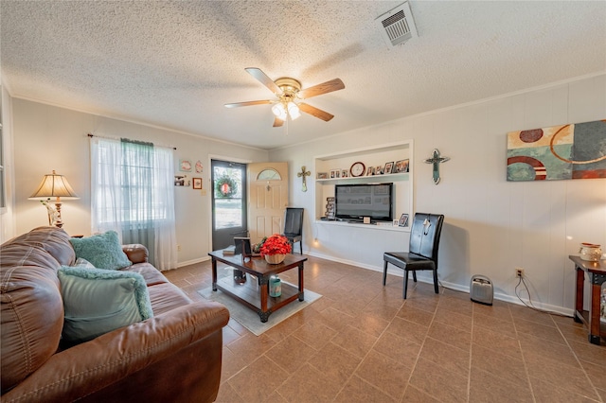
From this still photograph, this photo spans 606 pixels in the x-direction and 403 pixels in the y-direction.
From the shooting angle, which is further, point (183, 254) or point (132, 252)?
point (183, 254)

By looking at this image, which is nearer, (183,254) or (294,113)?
(294,113)

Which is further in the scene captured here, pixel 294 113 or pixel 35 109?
pixel 35 109

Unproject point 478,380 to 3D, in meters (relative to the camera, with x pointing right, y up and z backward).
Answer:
(1.16, -1.19, -1.43)

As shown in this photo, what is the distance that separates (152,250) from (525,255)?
4927 millimetres

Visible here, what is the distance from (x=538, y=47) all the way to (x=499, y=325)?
7.79 feet

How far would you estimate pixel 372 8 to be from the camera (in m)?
1.34

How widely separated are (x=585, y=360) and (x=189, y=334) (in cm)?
272

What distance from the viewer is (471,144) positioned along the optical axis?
267cm

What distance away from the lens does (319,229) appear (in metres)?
4.22

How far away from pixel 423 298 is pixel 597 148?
2185mm

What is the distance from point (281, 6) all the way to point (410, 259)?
106 inches

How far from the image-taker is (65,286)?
100 centimetres

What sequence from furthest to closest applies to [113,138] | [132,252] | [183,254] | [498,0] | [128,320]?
[183,254] > [113,138] > [132,252] > [498,0] > [128,320]

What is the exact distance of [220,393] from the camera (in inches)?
53.1

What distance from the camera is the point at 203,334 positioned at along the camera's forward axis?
1.08 metres

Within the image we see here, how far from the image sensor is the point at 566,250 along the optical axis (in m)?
2.18

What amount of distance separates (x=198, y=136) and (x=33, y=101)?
1.87m

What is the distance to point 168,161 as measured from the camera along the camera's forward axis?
3.53 metres

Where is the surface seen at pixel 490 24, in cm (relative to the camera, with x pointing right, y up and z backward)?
(127, 120, -146)

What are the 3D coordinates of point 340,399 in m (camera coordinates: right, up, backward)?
(0.23, -1.20, -1.30)

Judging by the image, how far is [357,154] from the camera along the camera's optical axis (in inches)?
153

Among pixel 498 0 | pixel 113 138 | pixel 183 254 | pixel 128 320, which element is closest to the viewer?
pixel 128 320
